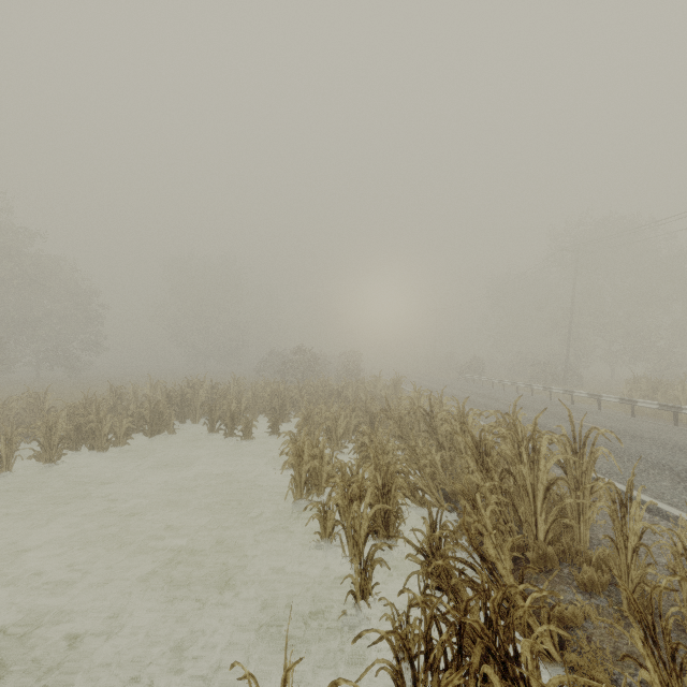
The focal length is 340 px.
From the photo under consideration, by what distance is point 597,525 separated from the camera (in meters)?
5.79

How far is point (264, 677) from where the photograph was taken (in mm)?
3875

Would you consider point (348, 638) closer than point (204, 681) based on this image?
No

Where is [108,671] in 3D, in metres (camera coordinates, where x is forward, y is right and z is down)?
(3.94, -2.69, 3.76)

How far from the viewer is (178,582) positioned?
5.49m

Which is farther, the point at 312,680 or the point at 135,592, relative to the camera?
the point at 135,592

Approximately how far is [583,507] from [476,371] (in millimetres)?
33436

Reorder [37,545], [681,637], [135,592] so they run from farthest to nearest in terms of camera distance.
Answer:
[37,545], [135,592], [681,637]

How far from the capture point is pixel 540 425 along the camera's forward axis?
12.8 meters

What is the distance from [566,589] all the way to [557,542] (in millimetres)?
850

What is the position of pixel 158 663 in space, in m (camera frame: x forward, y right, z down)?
(4.04, -2.18, 3.77)

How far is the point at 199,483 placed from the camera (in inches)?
382

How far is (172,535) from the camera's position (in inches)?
273

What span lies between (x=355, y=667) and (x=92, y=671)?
9.92 feet

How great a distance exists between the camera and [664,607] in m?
3.91

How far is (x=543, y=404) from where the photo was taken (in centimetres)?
1856

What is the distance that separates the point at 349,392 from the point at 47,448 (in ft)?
37.4

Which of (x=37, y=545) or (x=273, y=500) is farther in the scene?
(x=273, y=500)

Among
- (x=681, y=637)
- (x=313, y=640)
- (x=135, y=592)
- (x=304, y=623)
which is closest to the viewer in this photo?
(x=681, y=637)

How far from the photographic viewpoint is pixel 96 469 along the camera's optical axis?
1030 cm
